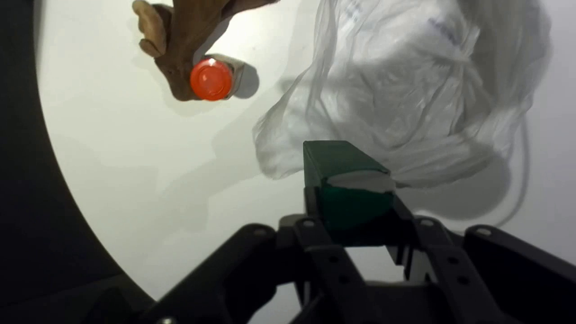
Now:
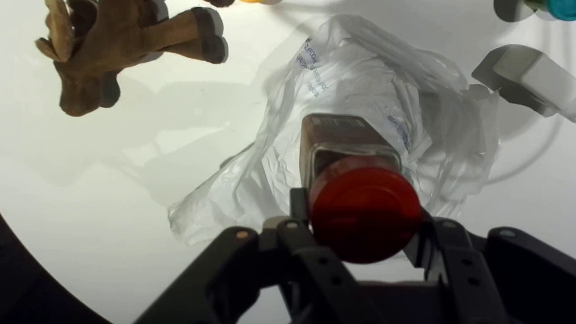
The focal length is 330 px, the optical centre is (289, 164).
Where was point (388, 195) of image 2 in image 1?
moved
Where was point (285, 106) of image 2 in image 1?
[330, 34]
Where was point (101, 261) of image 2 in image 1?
[188, 261]
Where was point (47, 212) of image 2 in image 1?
[133, 216]
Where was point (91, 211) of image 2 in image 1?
[172, 205]
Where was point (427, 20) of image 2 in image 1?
out of view
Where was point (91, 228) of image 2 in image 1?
[175, 225]
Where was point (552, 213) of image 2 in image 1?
out of view
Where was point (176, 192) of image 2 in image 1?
[246, 162]
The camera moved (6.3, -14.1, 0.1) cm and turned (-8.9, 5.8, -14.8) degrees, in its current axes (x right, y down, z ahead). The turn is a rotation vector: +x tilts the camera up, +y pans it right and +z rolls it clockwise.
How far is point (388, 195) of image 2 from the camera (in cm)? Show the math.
In image 1: it moved, so can't triangulate
Estimated depth ≈ 12.8 cm
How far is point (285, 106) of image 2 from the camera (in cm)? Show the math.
In image 1: (330, 34)
Lens distortion: small
Without the rotation = (330, 34) rotated by (8.9, -5.8, 14.8) degrees = (339, -15)
Parallax in y = -15 - 106 = -121 px
Pixels from centre = -15 - 164 = -179 px
Depth = (focal length * move down - pixels from centre * move ahead) / parallax = (330 * (-14.1) - (-179) * 0.1) / (-121) = (-4653 - (-17.9)) / (-121) = -4635.1 / (-121) = 38.3 cm
